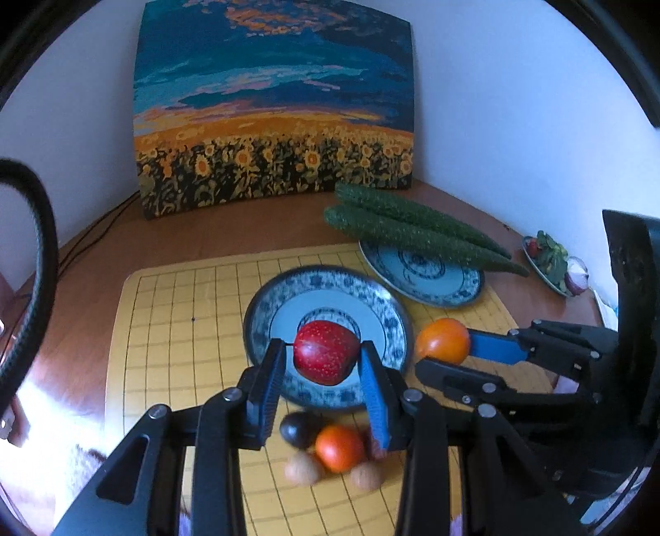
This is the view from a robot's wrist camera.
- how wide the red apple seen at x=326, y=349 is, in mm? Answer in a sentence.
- The red apple seen at x=326, y=349 is approximately 30 mm in width.
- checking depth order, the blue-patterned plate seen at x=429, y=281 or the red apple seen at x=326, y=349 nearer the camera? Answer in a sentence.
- In the comparison between the blue-patterned plate seen at x=429, y=281 and the red apple seen at x=326, y=349, the closer to the camera is the red apple.
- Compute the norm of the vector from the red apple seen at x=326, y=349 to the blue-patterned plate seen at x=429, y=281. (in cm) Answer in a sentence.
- The direct distance between the red apple seen at x=326, y=349 and the blue-patterned plate seen at x=429, y=281 works out to 22.2 cm.
